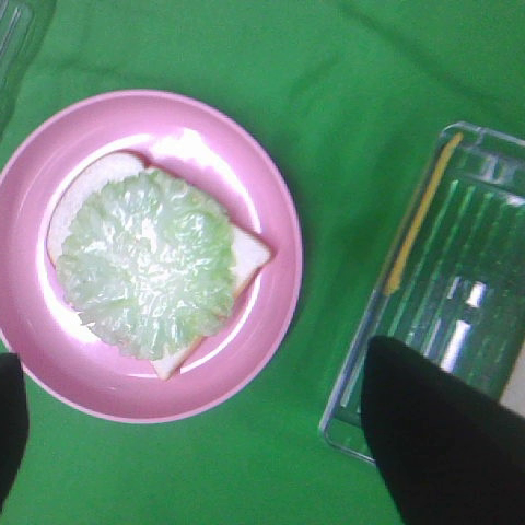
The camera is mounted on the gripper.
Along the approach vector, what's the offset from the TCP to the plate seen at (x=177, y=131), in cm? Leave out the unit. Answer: 26.4
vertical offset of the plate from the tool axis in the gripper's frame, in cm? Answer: 1.1 up
